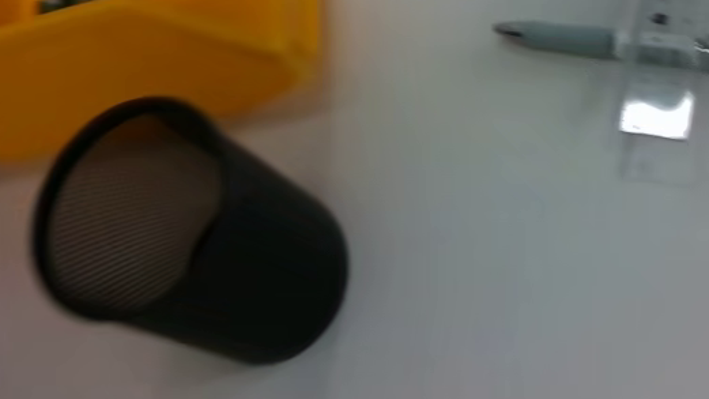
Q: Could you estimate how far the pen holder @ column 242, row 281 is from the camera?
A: I'd say 11.7 inches.
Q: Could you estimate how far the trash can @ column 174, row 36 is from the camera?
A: I'd say 13.2 inches.
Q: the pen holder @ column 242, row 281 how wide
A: 2.9 inches, roughly.
